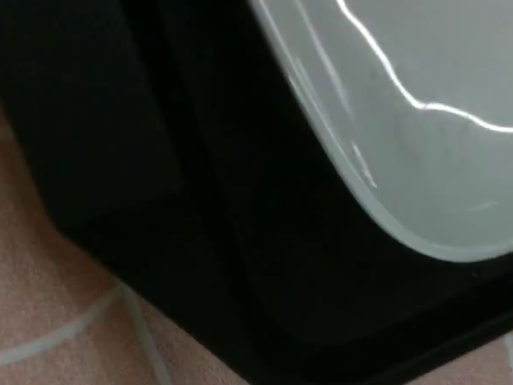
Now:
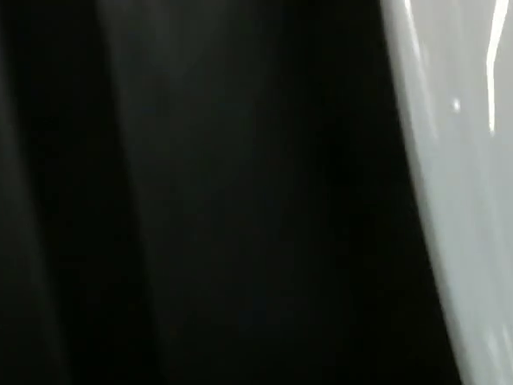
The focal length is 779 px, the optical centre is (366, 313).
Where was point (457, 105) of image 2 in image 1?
out of view
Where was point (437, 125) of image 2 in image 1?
out of view
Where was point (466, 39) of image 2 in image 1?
out of view
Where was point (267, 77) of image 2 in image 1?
out of view
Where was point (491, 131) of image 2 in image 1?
out of view
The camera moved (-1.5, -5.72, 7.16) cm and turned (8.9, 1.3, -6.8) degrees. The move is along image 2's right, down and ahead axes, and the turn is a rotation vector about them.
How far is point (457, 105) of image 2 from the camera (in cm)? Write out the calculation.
In image 1: out of view, so can't triangulate
Estimated depth ≈ 11.1 cm
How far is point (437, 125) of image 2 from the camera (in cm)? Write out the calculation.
In image 1: out of view, so can't triangulate
Estimated depth ≈ 11.0 cm
